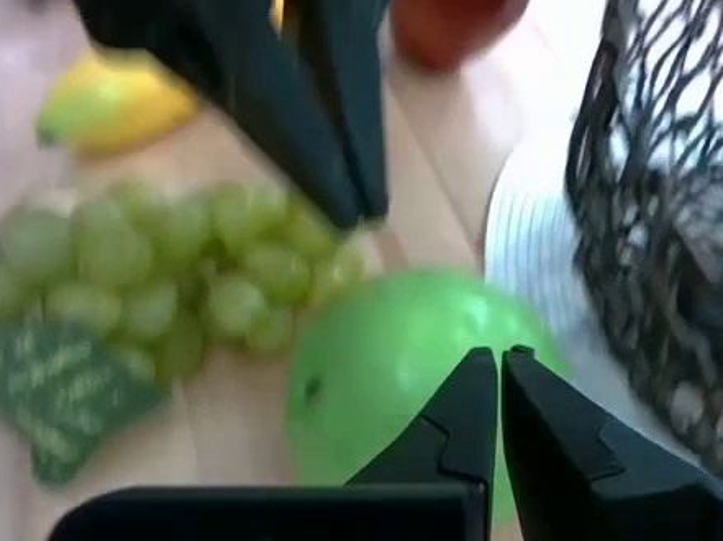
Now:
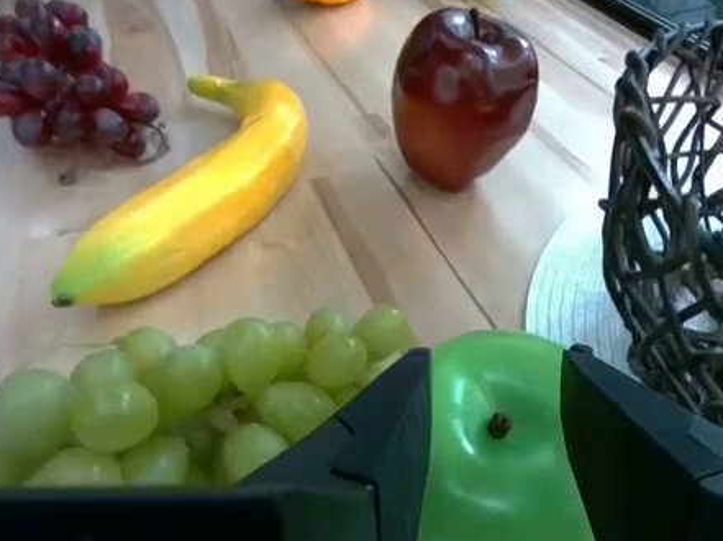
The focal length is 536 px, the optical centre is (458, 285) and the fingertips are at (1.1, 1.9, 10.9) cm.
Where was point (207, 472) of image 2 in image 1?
[193, 312]
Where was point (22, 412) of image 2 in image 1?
[33, 246]
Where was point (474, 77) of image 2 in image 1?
out of view
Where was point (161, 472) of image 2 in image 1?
[158, 311]
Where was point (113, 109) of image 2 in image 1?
out of view
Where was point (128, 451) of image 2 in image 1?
[128, 288]
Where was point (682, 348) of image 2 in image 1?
[616, 259]
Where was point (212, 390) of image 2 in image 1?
[199, 243]
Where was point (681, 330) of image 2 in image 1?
[619, 244]
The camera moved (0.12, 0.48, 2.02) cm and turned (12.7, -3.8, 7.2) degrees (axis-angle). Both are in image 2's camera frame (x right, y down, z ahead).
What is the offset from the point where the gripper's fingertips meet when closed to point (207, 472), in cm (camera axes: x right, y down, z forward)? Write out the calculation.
Same point in image 1: (193, 312)
Lens distortion: small
With the camera's turn undone = (193, 312) rotated by (-12.7, 3.8, -7.2) degrees = (239, 463)
Parallax in x = 239 − 207 = 32 px
Pixels from centre = 239 − 458 = -219 px
Depth = (focal length × move right − pixels from centre × move ahead) ÷ parallax = (536 × 0.12 − (-219) × 2.02) ÷ 32 = (64.32 − (-442.38)) ÷ 32 = 506.7 ÷ 32 = 15.8 cm
Right of the camera = (x − centre x) × depth ÷ focal length = (207 − 458) × 15.8 ÷ 536 = -7.4 cm
Down from the camera = (y − centre y) × depth ÷ focal length = (472 − 285) × 15.8 ÷ 536 = 5.5 cm
Offset = (right, down, depth) − fingertips = (-7.4, 5.5, 15.8) − (1.1, 1.9, 10.9) = (-8.5, 3.6, 4.9) cm
If I closed now, would that point be between the fingertips? no
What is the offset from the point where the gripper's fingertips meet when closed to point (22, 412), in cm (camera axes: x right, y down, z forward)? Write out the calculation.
Same point in image 1: (33, 246)
Lens distortion: small
With the camera's turn undone = (33, 246) rotated by (-12.7, 3.8, -7.2) degrees = (87, 414)
Parallax in x = 87 − 22 = 65 px
Pixels from centre = 87 − 458 = -371 px
Depth = (focal length × move right − pixels from centre × move ahead) ÷ parallax = (536 × 0.12 − (-371) × 2.02) ÷ 65 = (64.32 − (-749.42)) ÷ 65 = 813.74 ÷ 65 = 12.5 cm
Right of the camera = (x − centre x) × depth ÷ focal length = (22 − 458) × 12.5 ÷ 536 = -10.2 cm
Down from the camera = (y − centre y) × depth ÷ focal length = (412 − 285) × 12.5 ÷ 536 = 3.0 cm
Offset = (right, down, depth) − fingertips = (-10.2, 3.0, 12.5) − (1.1, 1.9, 10.9) = (-11.3, 1.1, 1.6) cm
If I closed now, would that point be between the fingertips? no
